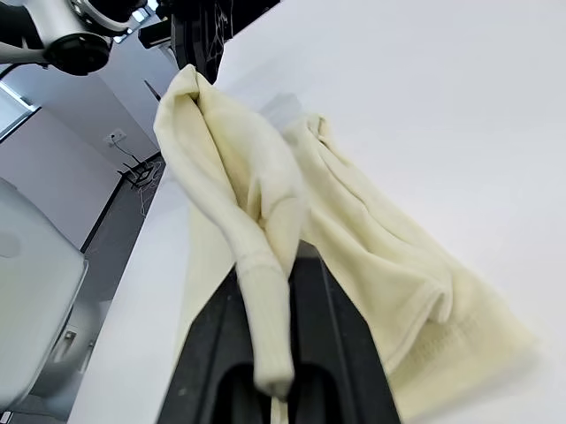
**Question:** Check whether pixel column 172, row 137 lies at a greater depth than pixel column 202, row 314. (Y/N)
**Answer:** Y

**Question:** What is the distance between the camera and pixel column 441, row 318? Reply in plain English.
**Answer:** The distance between the camera and pixel column 441, row 318 comes out to 10.8 cm.

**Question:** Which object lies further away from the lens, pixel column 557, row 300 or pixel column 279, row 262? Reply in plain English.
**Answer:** Between pixel column 557, row 300 and pixel column 279, row 262, the more distant from the lens is pixel column 557, row 300.

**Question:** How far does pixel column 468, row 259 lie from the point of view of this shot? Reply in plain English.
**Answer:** The estimated depth of pixel column 468, row 259 from the camera is 13.6 cm.

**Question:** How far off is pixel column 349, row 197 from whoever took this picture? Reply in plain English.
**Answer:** Pixel column 349, row 197 sits 17.5 cm from the camera.

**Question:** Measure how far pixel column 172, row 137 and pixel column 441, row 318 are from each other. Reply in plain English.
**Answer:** Going straight from pixel column 172, row 137 to pixel column 441, row 318 covers 12.8 cm.

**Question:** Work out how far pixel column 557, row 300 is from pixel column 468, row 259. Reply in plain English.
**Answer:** distance from pixel column 557, row 300 to pixel column 468, row 259 is roughly 3.6 cm

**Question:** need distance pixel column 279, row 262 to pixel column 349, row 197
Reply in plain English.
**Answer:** Pixel column 279, row 262 and pixel column 349, row 197 sit about 11.8 cm from each other.

